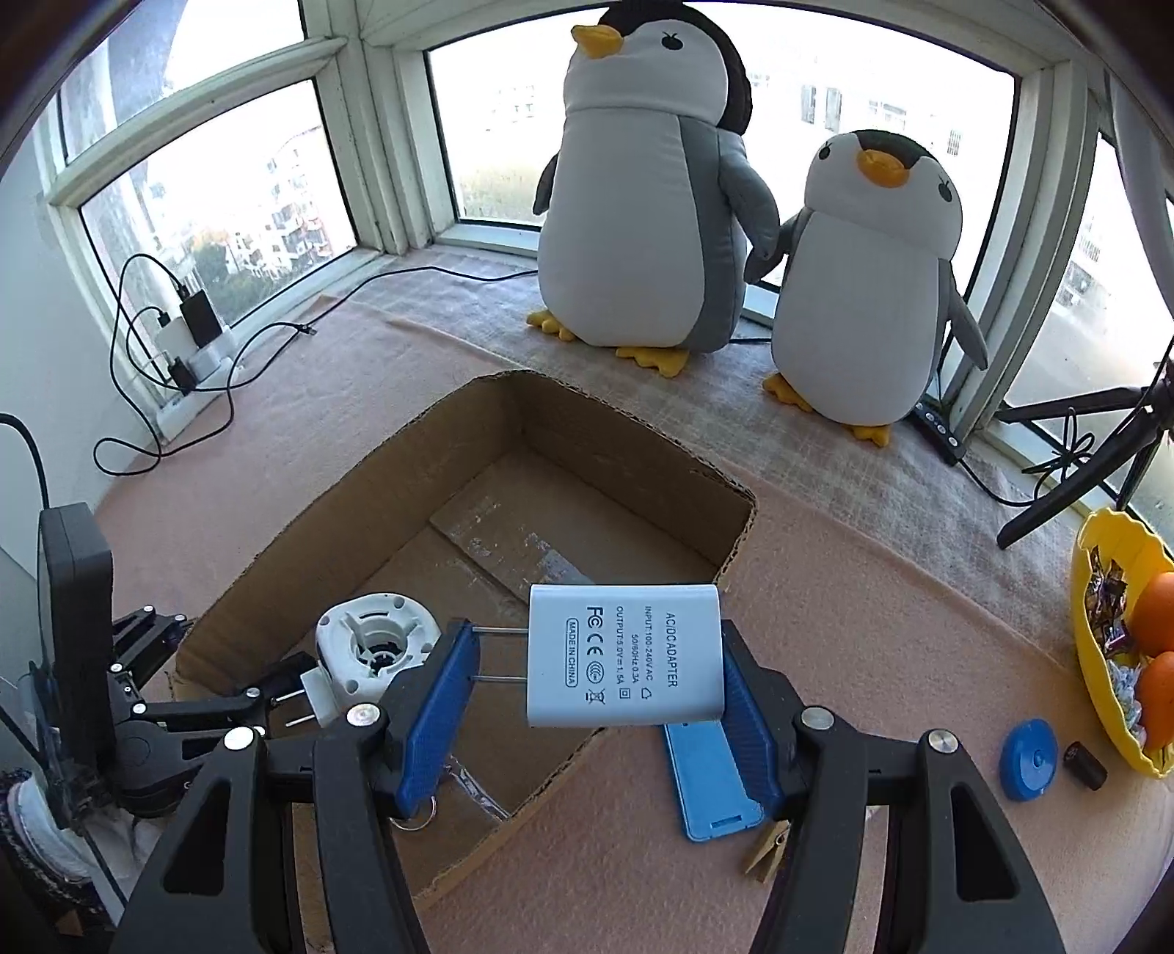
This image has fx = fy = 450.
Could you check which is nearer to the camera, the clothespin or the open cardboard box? the clothespin
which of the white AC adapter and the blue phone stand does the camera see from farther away the blue phone stand
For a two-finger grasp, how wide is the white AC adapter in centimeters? 4.6 centimeters
